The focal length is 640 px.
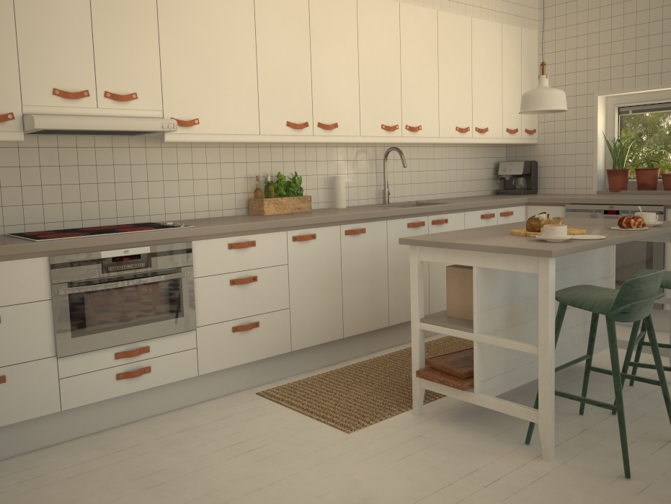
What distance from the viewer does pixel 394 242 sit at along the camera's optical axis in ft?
13.7

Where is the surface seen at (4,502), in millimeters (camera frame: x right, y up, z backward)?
(-1234, -935, -2383)

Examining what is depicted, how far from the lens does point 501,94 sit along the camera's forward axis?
17.1 feet

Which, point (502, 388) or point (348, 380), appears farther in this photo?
point (348, 380)

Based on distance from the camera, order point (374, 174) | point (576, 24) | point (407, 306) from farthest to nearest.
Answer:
point (576, 24), point (374, 174), point (407, 306)

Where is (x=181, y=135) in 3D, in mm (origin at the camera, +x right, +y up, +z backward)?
(-813, 615, -3359)

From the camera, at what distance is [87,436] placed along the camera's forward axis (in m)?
2.97

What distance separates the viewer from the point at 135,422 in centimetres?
313

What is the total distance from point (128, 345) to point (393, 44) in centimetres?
266

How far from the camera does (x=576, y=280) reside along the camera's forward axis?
336 centimetres

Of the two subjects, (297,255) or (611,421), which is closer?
(611,421)

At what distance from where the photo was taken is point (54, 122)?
278 centimetres

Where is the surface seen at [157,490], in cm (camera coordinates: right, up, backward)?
(-68, -91, -245)

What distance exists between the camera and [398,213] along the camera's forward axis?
4.13 metres

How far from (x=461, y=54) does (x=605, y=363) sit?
8.06 ft

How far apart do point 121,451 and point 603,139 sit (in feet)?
14.4

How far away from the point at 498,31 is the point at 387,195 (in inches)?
65.7

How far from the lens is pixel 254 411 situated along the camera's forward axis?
10.6ft

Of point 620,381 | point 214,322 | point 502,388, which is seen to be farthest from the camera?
point 214,322

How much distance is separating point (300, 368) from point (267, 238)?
840 mm

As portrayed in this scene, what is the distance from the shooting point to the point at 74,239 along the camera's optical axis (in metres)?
2.78

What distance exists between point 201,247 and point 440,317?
48.8 inches

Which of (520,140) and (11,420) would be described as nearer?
(11,420)
